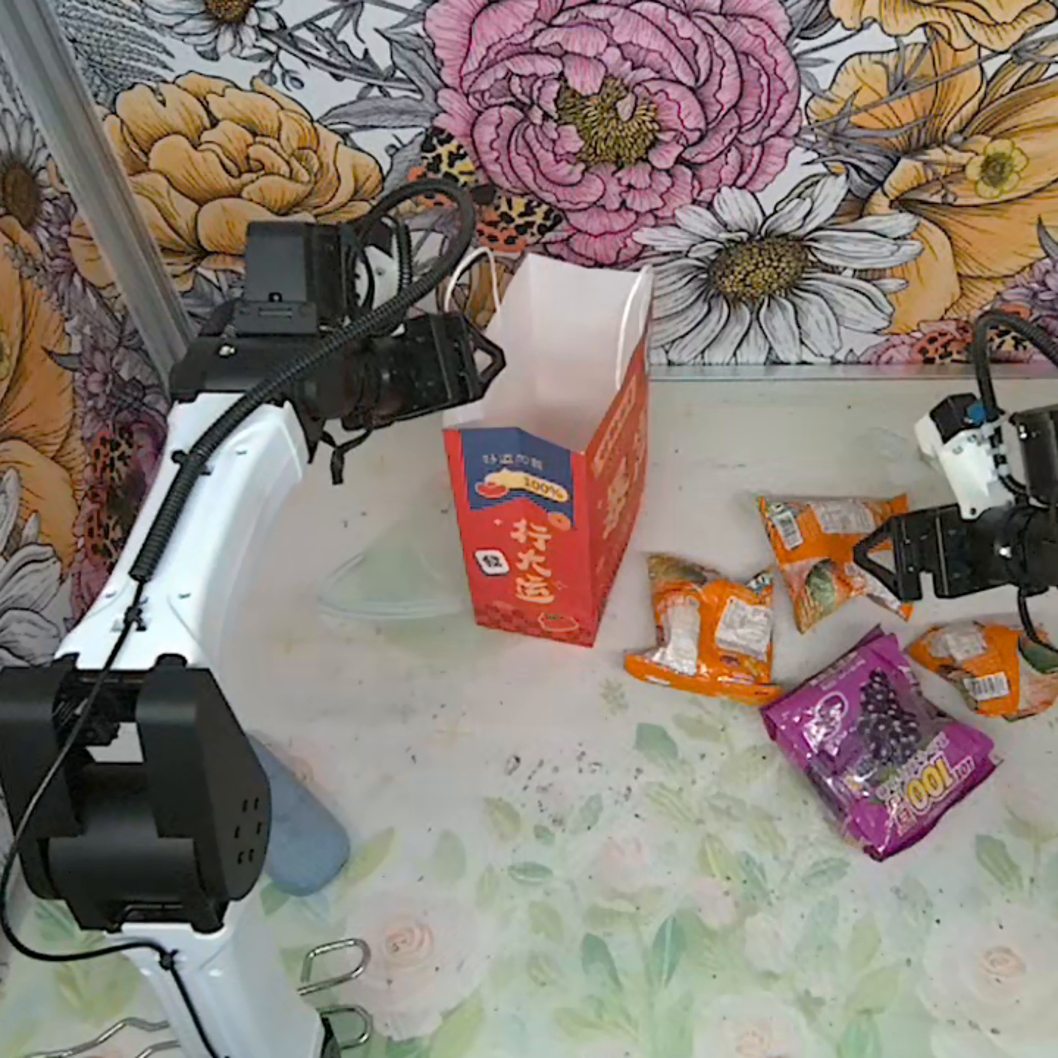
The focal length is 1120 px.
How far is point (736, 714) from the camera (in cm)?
97.3
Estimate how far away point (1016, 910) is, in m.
0.873
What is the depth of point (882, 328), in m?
1.245
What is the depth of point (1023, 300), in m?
1.215
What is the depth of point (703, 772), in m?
0.941
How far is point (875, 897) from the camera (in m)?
0.874
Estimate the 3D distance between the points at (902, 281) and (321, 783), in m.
0.754
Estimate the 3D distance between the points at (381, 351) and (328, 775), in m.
0.393
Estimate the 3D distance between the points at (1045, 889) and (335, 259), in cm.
70.8
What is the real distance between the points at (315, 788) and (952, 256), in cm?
80.1
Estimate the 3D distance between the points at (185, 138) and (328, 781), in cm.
60.8
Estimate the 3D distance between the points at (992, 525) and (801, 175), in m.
0.444
